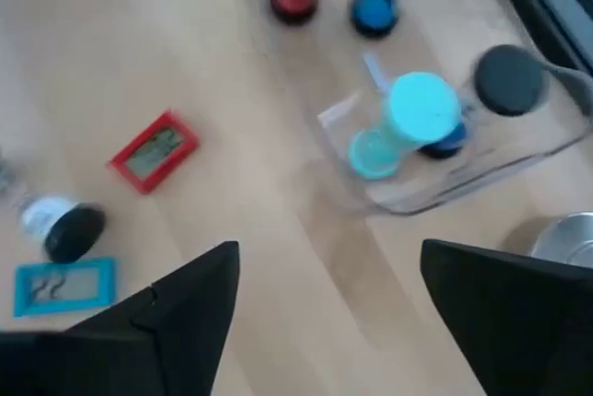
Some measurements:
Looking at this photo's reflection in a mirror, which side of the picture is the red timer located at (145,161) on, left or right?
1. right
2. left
1
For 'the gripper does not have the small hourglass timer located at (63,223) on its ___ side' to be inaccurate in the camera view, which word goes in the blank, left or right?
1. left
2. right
1
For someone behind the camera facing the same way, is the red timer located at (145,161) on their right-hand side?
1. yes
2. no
2
